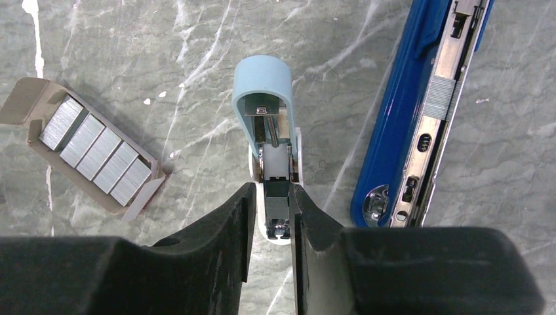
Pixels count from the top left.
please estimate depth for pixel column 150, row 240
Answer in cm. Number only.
18.4
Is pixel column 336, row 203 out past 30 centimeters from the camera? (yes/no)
no
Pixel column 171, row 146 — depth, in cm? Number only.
17.5
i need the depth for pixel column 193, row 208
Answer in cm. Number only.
17.9
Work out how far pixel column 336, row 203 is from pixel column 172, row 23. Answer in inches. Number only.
5.7
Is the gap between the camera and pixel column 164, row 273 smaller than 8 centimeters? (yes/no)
yes
